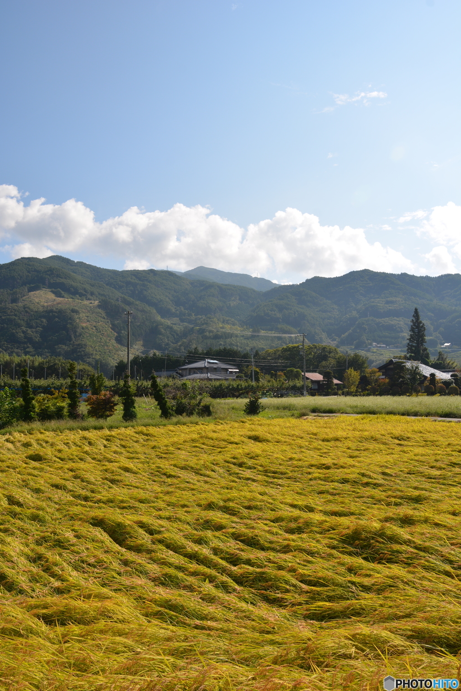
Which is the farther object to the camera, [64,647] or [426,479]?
[426,479]

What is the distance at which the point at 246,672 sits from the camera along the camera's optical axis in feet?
7.28

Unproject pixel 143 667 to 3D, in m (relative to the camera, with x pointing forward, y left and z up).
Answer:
(2.27, 0.49, -1.83)

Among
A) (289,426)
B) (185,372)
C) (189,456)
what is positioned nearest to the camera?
(189,456)

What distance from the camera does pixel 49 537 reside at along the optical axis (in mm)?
4389

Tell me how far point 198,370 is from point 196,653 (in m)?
73.1

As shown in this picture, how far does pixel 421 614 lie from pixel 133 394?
15.9 m

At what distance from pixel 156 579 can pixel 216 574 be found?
20.9 inches

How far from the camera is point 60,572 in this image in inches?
142

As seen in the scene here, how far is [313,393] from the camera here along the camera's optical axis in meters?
53.0

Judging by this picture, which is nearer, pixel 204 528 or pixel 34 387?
pixel 204 528

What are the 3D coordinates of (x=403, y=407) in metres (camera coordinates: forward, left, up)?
(21.07, -9.04, -3.30)

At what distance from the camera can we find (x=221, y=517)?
4920 millimetres

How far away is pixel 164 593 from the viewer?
3.19m

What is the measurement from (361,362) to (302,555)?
233ft

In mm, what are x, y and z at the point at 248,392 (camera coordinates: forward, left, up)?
(41896, -1851, -4953)

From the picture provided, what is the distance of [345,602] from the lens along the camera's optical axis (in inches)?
121

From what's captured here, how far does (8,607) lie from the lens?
116 inches

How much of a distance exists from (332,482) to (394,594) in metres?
3.70

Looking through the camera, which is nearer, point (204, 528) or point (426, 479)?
point (204, 528)

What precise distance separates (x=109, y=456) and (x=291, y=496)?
4.75m

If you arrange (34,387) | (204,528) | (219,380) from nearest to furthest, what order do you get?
1. (204,528)
2. (34,387)
3. (219,380)

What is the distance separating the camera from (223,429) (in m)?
12.8
